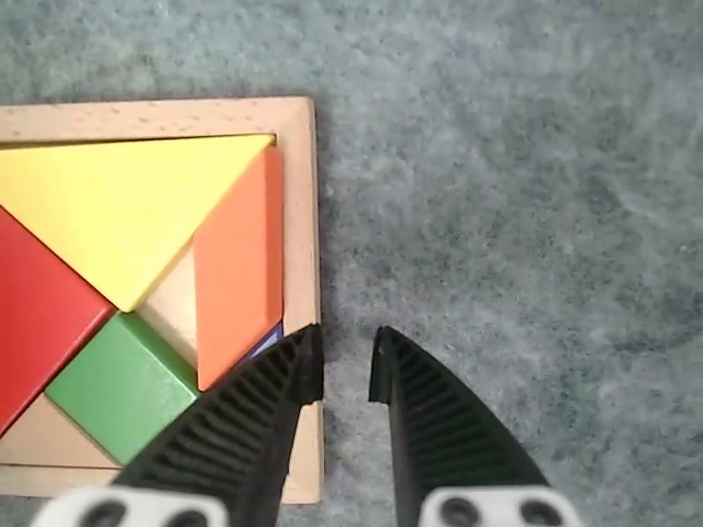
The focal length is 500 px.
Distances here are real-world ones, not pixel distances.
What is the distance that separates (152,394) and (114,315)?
0.03 m

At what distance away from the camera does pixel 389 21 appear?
0.14 metres

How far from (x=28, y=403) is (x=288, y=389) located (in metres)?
0.10

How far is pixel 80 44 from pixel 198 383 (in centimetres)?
10.9

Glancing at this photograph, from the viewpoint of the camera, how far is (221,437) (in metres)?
0.09

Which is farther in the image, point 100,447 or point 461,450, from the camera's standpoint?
point 100,447

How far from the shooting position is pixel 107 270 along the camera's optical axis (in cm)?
15.0

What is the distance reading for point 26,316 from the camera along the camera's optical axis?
0.502 ft

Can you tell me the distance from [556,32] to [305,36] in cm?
7.1

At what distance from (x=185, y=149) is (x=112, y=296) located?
0.05 m

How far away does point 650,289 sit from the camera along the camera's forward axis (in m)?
0.15

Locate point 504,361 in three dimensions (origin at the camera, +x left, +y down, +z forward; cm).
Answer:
(-4.9, 3.2, 15.5)

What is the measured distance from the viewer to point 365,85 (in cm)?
14.6

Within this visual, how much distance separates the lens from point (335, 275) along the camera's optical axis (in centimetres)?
15.6

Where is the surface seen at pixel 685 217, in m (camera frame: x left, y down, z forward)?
(-0.098, -0.011, 0.144)

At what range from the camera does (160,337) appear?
0.16 metres

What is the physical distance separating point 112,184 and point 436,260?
0.10m

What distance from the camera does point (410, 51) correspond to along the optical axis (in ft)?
0.47

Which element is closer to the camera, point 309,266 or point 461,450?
point 461,450

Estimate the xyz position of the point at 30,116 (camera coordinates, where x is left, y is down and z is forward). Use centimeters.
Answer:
(9.2, -4.1, 14.5)

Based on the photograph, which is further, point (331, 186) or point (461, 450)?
point (331, 186)
